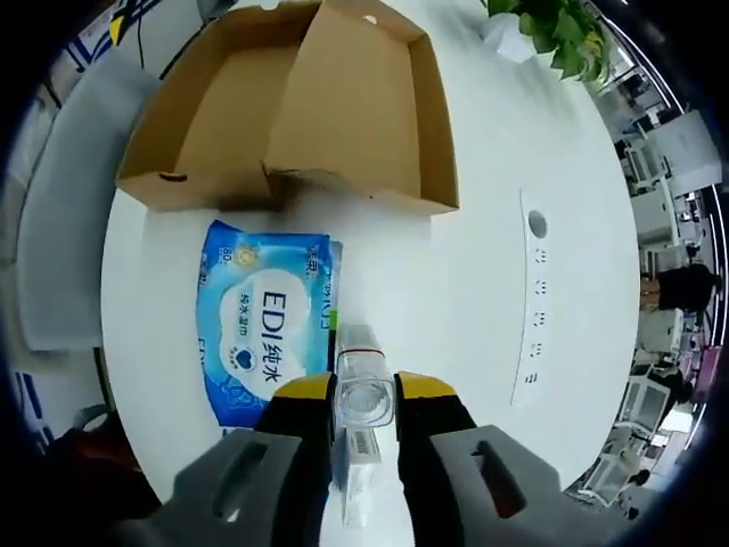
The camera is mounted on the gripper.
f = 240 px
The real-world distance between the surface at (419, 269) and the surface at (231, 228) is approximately 7in.
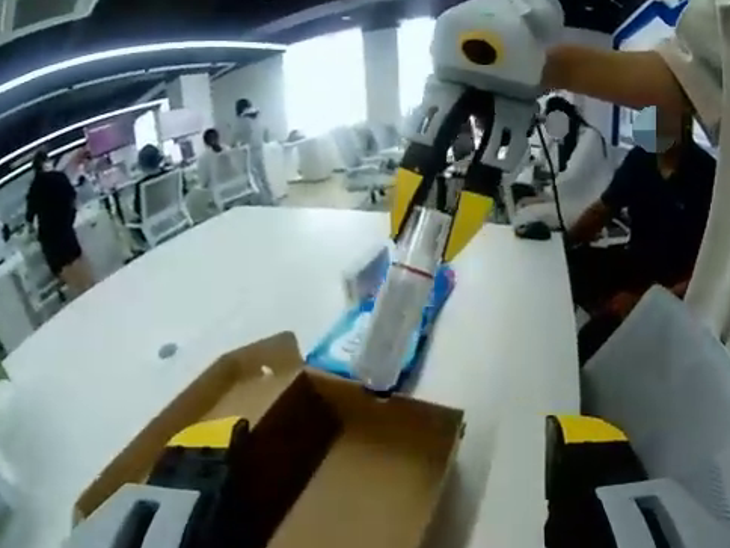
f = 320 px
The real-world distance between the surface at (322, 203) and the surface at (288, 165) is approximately 55in.
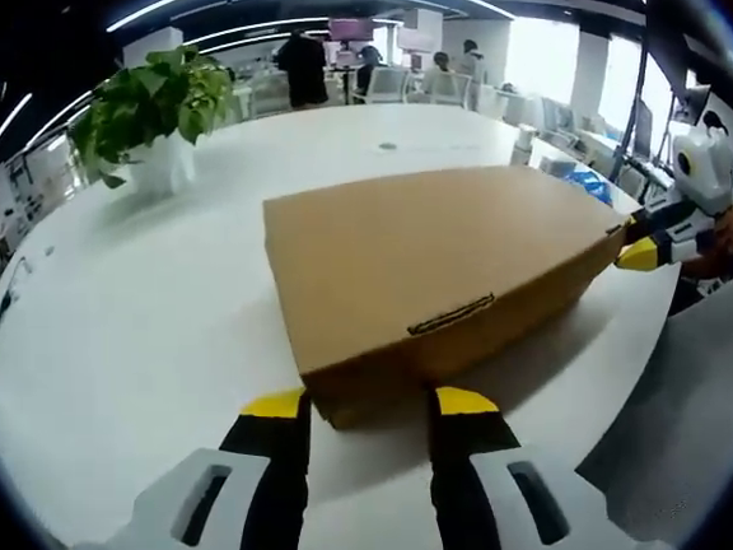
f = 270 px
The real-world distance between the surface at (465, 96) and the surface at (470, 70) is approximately 18in.
